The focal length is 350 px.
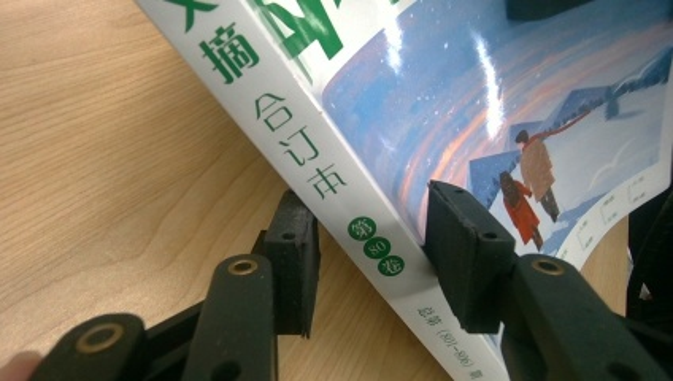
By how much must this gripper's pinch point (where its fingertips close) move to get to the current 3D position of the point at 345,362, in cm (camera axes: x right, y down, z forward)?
(-0.6, 6.8, 3.6)

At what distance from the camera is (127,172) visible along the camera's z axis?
14.9 centimetres

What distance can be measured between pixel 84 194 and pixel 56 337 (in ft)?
0.176

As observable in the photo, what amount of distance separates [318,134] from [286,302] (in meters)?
0.037

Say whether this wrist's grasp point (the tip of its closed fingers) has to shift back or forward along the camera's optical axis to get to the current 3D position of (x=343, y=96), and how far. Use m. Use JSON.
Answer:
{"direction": "back", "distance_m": 0.022}

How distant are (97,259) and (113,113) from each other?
0.069 meters

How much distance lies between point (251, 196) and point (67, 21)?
12.7 centimetres

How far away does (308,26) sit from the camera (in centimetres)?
8.6

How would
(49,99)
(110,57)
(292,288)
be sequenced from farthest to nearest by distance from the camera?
(110,57), (49,99), (292,288)

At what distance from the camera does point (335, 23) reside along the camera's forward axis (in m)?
0.092

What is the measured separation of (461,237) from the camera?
76 mm

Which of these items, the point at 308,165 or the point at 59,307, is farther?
the point at 59,307

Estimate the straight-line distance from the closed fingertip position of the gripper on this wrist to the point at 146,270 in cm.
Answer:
9.0

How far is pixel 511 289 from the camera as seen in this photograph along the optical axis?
6.7cm

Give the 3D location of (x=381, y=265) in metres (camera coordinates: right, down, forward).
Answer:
(0.012, 0.020, 0.094)

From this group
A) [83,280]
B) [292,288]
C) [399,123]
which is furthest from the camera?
[83,280]

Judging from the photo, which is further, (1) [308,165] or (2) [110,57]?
(2) [110,57]

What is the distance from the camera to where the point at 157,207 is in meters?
0.147

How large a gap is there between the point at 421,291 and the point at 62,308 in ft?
0.399

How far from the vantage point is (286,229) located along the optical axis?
0.251 ft

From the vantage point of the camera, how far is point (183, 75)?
184mm

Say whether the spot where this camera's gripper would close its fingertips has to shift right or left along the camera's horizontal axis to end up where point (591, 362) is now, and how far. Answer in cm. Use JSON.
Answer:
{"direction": "right", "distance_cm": 2.4}

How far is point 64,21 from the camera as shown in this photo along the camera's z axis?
17.0 centimetres

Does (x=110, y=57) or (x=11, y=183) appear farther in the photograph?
(x=110, y=57)

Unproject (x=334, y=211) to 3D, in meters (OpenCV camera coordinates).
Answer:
(-0.001, 0.005, 0.086)

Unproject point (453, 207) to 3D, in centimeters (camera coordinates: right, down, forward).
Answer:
(2.8, 0.4, 8.2)

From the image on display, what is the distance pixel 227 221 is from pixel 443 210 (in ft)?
0.345
